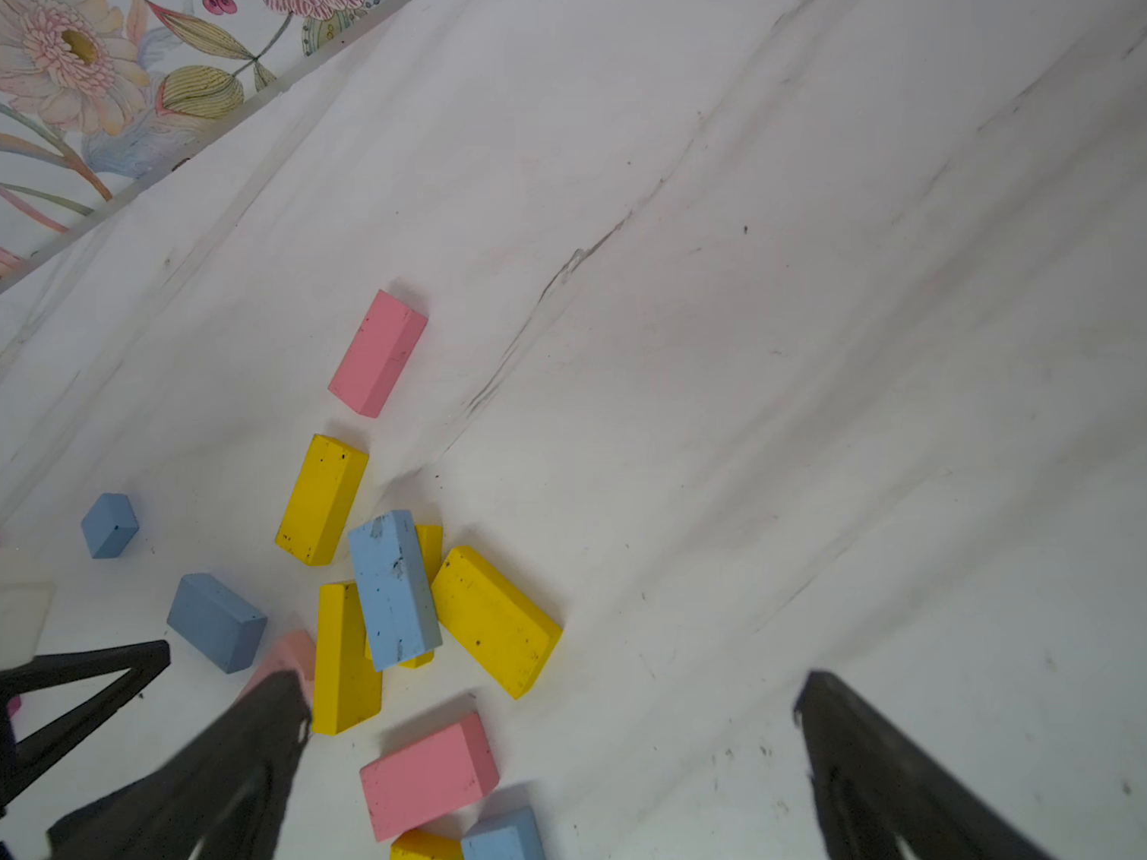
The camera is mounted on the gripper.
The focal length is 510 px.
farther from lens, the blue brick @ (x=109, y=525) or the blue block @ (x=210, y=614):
The blue brick
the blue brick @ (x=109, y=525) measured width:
0.036 metres
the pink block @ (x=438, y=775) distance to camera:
0.222 metres
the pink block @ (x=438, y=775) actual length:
0.063 metres
